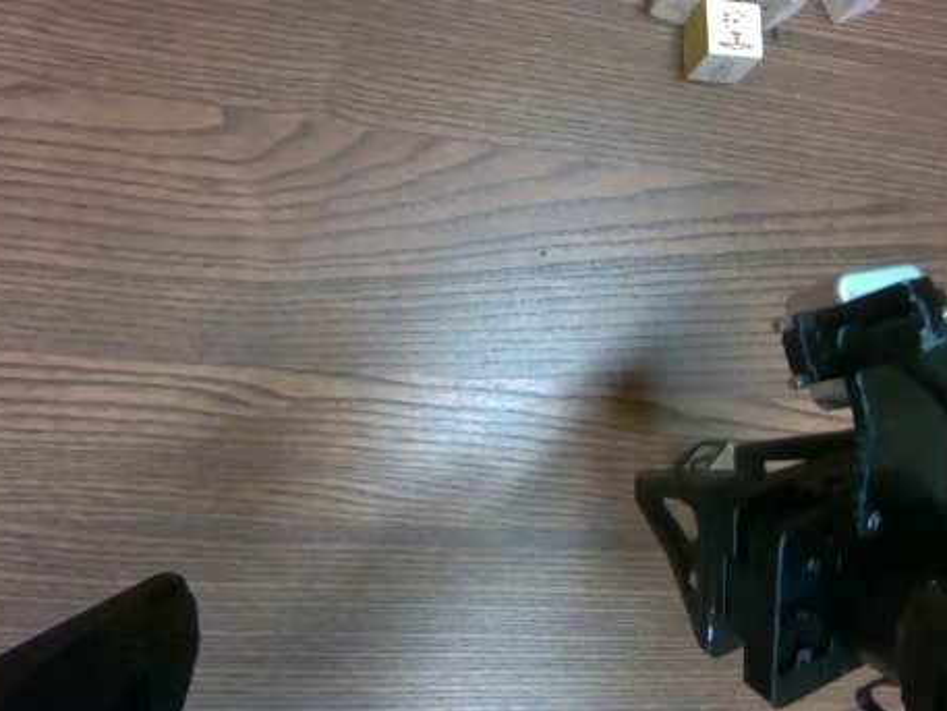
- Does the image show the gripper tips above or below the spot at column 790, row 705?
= above
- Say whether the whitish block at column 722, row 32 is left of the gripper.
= no
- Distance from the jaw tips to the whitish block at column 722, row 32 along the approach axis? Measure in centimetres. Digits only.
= 31.4
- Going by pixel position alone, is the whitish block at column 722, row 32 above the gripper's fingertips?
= yes
